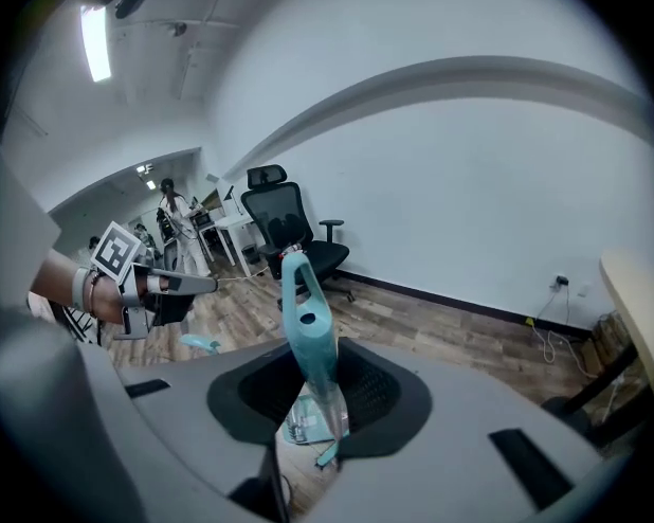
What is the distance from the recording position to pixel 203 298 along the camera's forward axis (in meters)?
1.76

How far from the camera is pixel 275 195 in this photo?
1254 mm

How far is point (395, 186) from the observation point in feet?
3.08

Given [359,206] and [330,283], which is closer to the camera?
[359,206]

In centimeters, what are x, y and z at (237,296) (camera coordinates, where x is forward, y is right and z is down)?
(168.1, -103.0, 41.1)

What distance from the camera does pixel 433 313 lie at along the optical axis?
40.33 inches

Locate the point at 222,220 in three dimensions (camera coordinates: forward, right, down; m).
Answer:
(2.060, -1.526, -0.598)

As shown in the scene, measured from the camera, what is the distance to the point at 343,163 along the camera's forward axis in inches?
42.44

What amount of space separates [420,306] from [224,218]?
8.901 feet

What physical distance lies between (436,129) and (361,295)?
129.5 centimetres

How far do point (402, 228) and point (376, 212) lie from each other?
222mm

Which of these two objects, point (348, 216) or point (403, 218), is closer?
point (403, 218)

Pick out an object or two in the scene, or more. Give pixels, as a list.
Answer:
- ceiling strip (96, 41)
- teal brush (302, 307)

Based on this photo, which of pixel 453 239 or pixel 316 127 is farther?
pixel 316 127

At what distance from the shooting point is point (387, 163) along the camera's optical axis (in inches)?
35.04

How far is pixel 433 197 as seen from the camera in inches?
32.22

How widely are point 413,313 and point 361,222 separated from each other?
80.2 centimetres

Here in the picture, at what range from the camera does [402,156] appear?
811 mm
